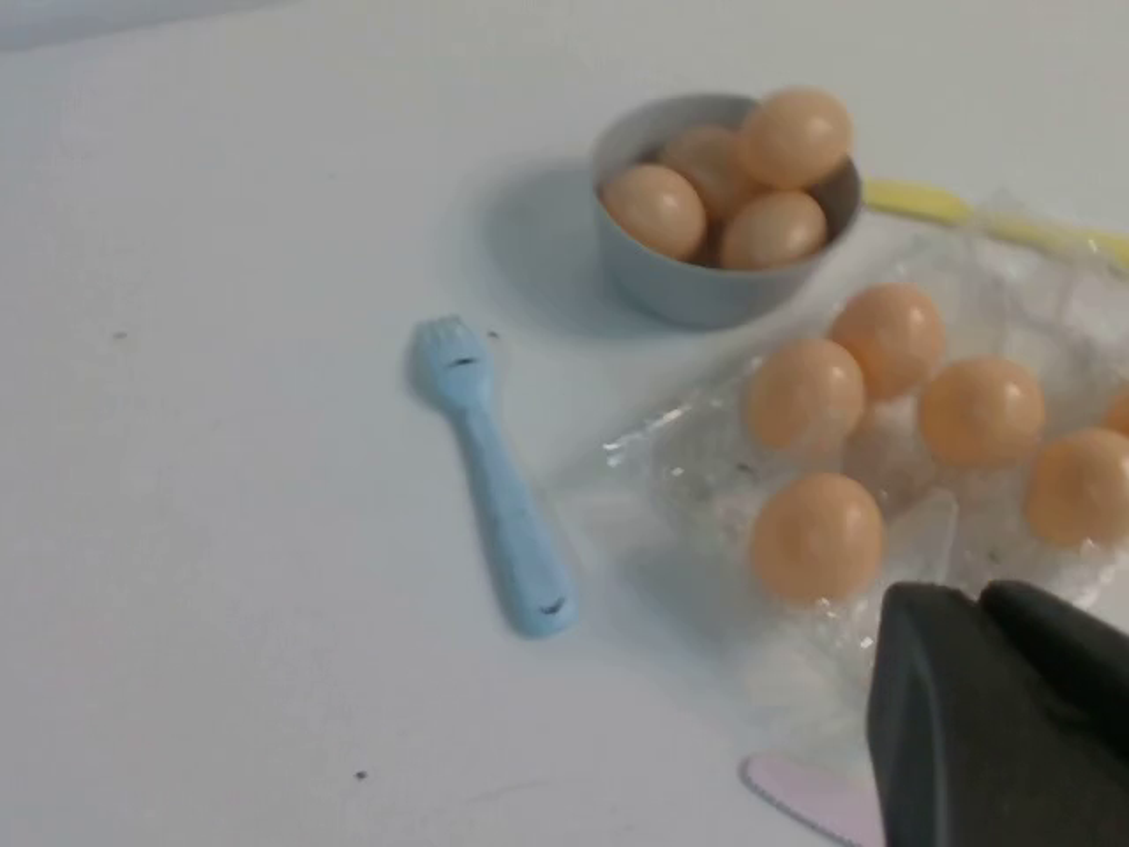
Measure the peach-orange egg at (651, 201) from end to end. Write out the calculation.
Actual size ~ 4.7 cm
Edge pixels: (623, 173), (697, 246)
Size in the image = sqrt((697 - 623)**2 + (246 - 173)**2) = 104 px
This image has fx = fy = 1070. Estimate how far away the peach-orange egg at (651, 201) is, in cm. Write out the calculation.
Depth = focal length * actual size / size in the image = 1070 * 4.7 / 104 = 48.4 cm
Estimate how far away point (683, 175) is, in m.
0.490
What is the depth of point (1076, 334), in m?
0.485
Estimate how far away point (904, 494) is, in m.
0.421
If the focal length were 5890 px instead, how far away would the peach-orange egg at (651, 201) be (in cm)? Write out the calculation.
Depth = focal length * actual size / size in the image = 5890 * 4.7 / 104 = 266.2 cm
